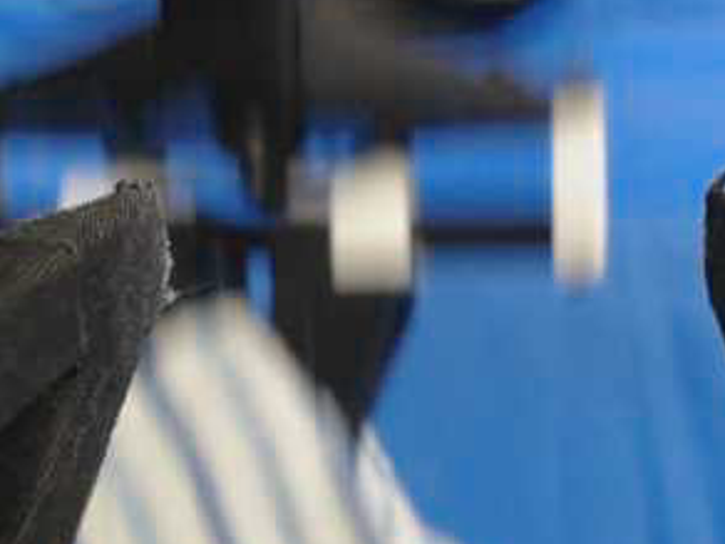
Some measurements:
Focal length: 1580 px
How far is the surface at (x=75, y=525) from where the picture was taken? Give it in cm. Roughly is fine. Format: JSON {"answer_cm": 14}
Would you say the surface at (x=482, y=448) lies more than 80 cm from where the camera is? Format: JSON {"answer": false}
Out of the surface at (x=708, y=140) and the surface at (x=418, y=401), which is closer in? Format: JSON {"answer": "surface at (x=418, y=401)"}
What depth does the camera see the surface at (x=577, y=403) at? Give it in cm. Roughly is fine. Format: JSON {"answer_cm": 49}
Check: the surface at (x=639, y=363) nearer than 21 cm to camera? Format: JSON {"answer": false}
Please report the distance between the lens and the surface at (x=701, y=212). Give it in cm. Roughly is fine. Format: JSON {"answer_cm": 55}
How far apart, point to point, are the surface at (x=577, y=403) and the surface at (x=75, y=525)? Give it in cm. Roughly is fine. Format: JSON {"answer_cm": 36}
